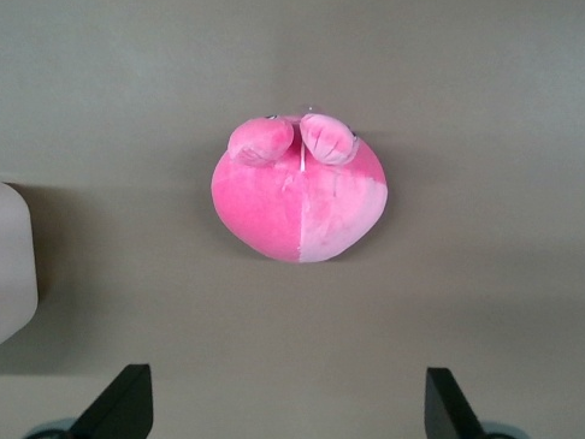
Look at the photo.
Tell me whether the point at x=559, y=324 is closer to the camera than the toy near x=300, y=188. no
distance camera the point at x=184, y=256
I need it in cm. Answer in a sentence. The point at x=184, y=256 has a depth from the camera of 61 centimeters.
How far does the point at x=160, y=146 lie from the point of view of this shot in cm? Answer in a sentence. In camera coordinates, the point at x=160, y=146 has a depth of 59 centimeters.
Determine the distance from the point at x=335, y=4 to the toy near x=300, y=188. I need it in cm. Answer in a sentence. A string stretched from the point at x=335, y=4 to the toy near x=300, y=188 would measure 25 centimeters.
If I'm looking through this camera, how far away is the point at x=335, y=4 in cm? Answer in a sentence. The distance between the lens and the point at x=335, y=4 is 54 centimeters.
